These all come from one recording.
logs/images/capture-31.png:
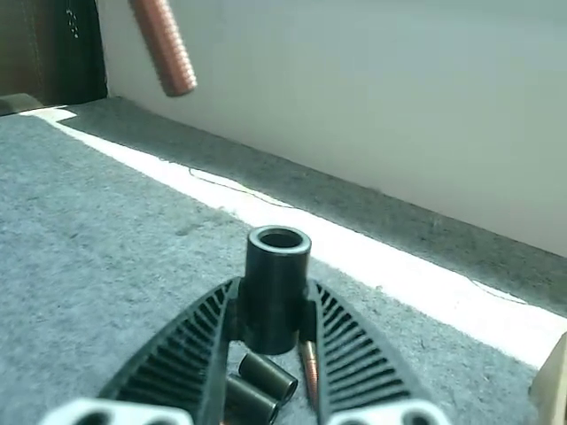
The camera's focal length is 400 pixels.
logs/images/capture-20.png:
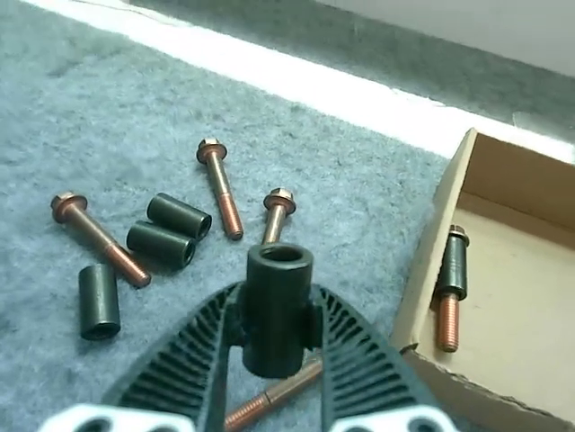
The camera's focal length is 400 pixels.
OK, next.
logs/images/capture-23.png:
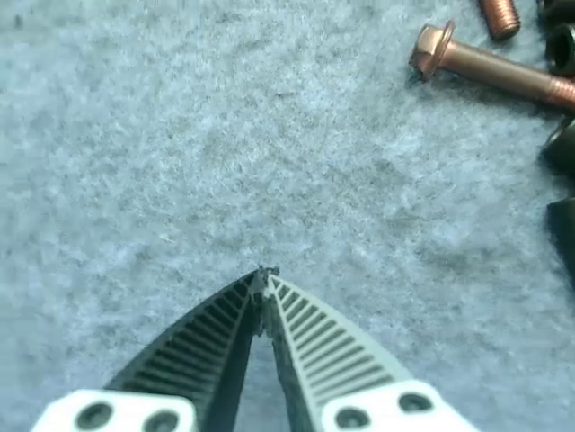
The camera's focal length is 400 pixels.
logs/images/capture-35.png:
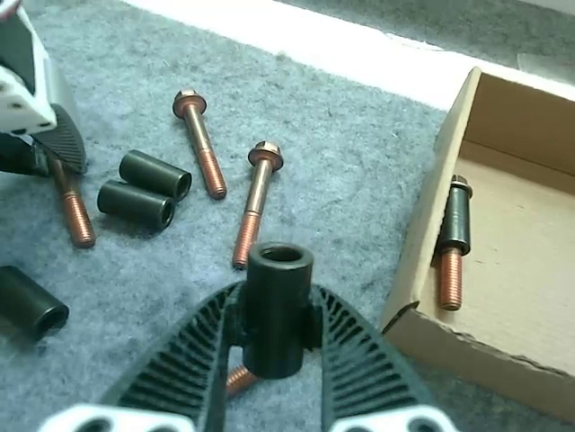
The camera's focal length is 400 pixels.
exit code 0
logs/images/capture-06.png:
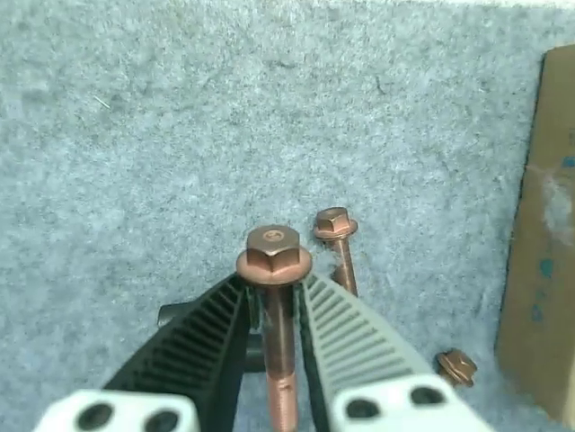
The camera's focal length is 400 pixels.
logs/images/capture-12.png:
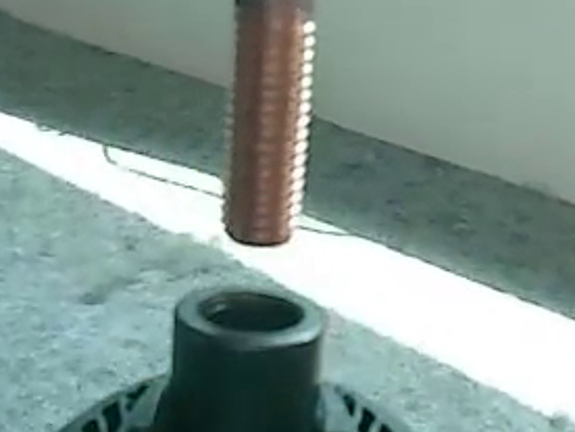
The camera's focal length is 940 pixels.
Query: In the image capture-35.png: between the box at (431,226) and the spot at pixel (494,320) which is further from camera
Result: spot at pixel (494,320)
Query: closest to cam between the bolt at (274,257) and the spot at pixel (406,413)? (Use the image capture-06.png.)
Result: spot at pixel (406,413)
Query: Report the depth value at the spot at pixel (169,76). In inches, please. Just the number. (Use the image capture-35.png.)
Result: 11
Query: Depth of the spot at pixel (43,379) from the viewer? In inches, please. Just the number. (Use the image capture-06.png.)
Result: 8
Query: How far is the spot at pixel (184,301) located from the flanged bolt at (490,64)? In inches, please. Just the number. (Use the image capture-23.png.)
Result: 5
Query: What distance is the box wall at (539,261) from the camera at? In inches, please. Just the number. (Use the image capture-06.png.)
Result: 7
